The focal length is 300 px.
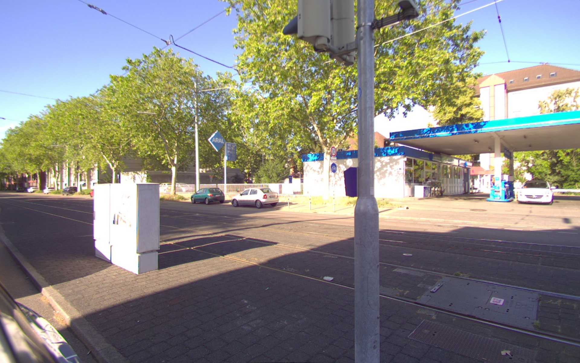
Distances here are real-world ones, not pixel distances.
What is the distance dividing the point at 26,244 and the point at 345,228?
8.57 metres

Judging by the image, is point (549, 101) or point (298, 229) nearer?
point (298, 229)

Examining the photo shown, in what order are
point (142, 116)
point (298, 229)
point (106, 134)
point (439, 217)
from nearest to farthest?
point (298, 229) < point (439, 217) < point (142, 116) < point (106, 134)

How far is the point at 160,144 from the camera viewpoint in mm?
36783

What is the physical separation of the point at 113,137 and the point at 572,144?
47.1 m

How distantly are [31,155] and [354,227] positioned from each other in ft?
226

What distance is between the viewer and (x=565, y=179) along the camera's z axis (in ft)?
136

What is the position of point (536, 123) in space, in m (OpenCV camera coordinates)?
(14.59, -3.23, 17.55)

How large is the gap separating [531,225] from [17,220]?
21.2 meters

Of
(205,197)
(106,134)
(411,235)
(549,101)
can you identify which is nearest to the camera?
(411,235)

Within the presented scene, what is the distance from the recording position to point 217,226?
1016 centimetres

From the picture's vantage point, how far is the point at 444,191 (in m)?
26.7

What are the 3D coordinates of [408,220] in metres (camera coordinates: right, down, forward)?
(5.56, 1.75, 13.64)

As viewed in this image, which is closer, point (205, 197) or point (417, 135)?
point (417, 135)

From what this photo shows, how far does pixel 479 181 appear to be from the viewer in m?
47.8

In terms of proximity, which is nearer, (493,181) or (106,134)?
(106,134)

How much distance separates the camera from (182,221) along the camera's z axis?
11724 millimetres

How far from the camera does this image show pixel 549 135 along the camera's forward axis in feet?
69.7

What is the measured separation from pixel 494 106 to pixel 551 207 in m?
41.1

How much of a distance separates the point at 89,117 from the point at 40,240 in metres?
37.9

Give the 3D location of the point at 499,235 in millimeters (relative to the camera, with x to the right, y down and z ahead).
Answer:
(5780, 1447, 8128)

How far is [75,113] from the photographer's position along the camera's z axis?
1536 inches

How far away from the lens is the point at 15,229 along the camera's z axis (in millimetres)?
10444
